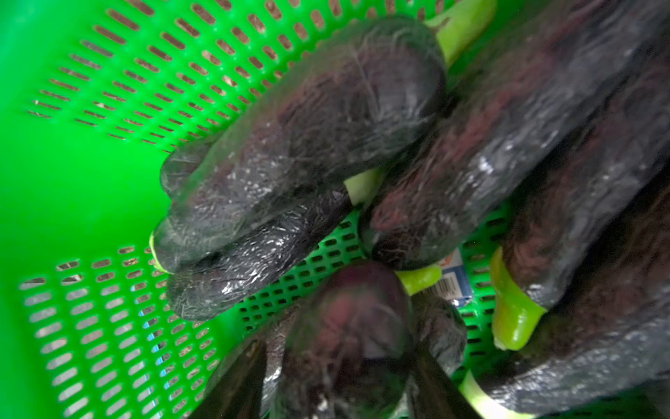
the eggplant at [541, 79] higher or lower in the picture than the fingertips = Higher.
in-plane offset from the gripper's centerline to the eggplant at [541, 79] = Right by 57 mm; up by 90 mm.
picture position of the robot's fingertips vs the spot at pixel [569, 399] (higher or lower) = Higher.
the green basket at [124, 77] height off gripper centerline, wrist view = Up by 92 mm.
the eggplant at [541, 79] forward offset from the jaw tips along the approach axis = 12 mm.
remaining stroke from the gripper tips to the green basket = 37 mm.
